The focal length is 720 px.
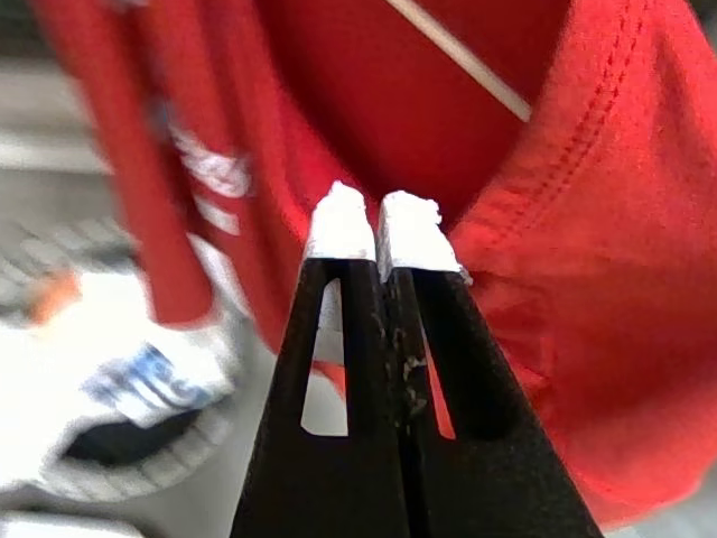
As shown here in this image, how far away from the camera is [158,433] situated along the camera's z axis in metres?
0.98

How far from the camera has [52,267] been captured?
101.5 centimetres

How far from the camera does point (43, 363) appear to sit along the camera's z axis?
97.9cm

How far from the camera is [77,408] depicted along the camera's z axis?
3.180 ft

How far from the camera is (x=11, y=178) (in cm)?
130.4

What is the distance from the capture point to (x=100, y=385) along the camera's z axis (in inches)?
38.12

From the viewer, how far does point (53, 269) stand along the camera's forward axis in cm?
101.4
